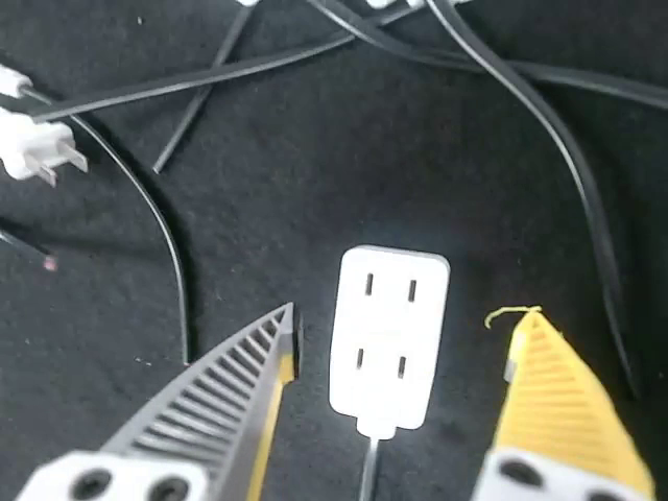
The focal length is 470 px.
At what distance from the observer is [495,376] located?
14.5 cm

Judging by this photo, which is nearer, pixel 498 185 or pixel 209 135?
pixel 498 185

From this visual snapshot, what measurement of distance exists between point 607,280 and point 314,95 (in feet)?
0.341

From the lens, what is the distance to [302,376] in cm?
16.1

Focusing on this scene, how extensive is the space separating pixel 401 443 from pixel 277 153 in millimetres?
103

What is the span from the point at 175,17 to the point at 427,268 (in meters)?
0.122

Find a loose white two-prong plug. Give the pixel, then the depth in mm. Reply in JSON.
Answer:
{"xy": [31, 151], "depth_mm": 164}

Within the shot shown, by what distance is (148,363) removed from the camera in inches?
6.91

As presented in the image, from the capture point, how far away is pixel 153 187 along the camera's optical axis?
0.171m

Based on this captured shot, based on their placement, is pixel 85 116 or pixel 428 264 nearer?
pixel 428 264

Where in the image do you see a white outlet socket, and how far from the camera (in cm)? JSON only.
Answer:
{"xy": [388, 339], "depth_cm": 13.2}

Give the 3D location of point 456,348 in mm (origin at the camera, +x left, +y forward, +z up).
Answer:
(-41, 147, -32)

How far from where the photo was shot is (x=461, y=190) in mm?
145

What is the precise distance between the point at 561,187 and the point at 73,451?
7.83 inches

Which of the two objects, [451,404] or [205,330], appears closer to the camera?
[451,404]

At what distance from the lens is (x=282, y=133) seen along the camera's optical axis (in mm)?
158

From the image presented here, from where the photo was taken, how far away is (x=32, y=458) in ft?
0.629

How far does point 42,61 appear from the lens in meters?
0.180

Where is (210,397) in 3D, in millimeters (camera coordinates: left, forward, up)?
(22, 91, -29)
